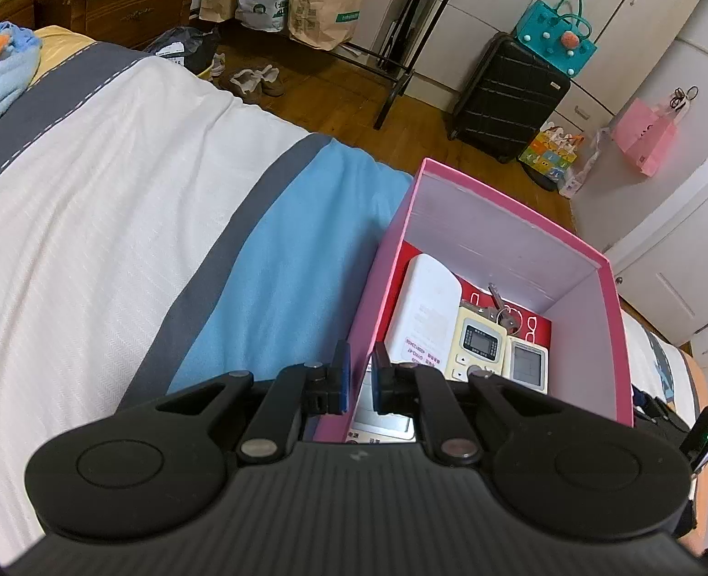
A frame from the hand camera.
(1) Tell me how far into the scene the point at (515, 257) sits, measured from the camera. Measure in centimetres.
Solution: The point at (515, 257) sits about 28.6 centimetres away.
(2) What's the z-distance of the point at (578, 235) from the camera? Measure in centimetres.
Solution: It's about 135.6 centimetres away.
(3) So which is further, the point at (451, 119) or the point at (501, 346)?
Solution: Looks like the point at (451, 119).
